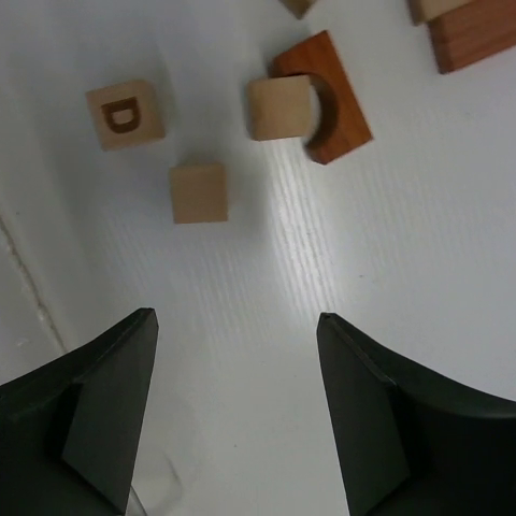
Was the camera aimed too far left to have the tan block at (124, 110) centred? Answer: no
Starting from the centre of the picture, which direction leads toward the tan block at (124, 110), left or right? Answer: left
